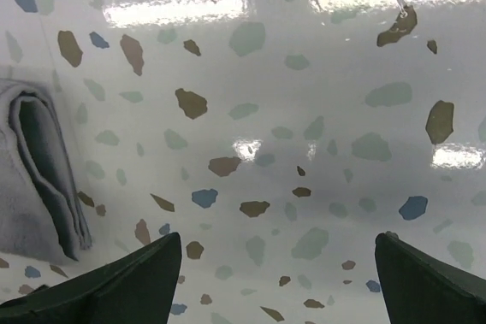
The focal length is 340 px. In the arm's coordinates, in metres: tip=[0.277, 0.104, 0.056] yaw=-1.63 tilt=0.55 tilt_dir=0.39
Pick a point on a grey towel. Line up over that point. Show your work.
Grey towel: pixel (43, 221)
Where the gripper would land: (300, 201)
Offset right in the picture ≈ -0.172 m
Offset up in the picture ≈ -0.024 m
Picture right, in the arm's axes = (cos(yaw), sin(yaw)) = (cos(-1.63), sin(-1.63)) = (-0.059, -0.998)
Picture up, in the arm's axes = (-sin(yaw), cos(yaw)) = (0.998, -0.059)
Move = offset right * picture right + offset up * picture up = -0.172 * (-0.059, -0.998) + (-0.024) * (0.998, -0.059) = (-0.014, 0.173) m
Target = tip + move = (0.277, 0.104) + (-0.014, 0.173) = (0.263, 0.277) m
Length of the move = sqrt((-0.014)^2 + 0.173^2) = 0.174 m
Already lined up (within 0.02 m)? 0.174 >= 0.02, so no
